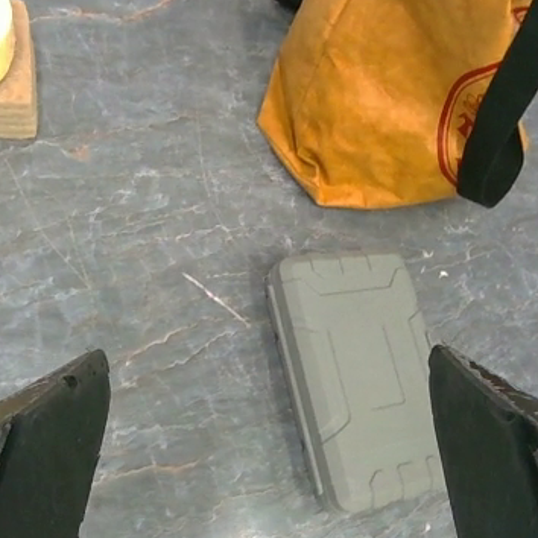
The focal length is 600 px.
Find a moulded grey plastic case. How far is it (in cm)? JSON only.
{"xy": [350, 329], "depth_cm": 46.5}
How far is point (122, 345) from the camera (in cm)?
44.9
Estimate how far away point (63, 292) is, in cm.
44.8
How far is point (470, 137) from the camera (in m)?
0.469
